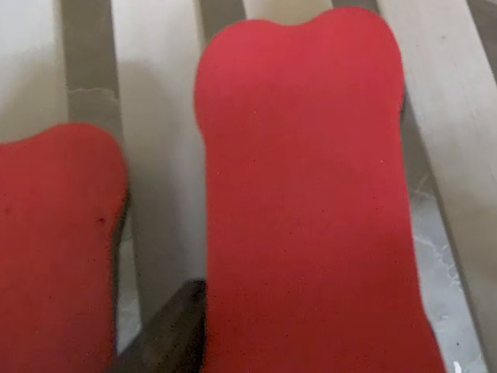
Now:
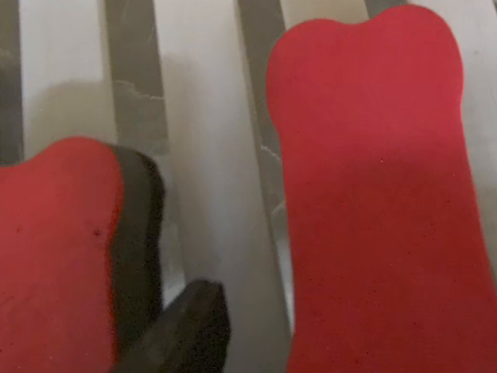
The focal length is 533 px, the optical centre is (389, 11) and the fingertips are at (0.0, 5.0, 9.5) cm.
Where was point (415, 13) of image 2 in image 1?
[357, 12]
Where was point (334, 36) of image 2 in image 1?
[268, 38]
